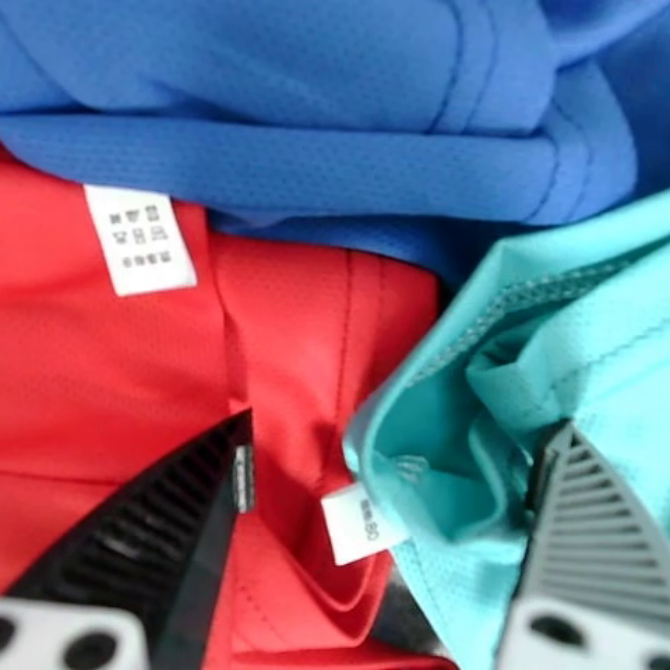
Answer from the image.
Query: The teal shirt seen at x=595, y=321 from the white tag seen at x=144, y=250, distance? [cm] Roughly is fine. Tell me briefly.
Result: The teal shirt seen at x=595, y=321 and the white tag seen at x=144, y=250 are 8 centimetres apart.
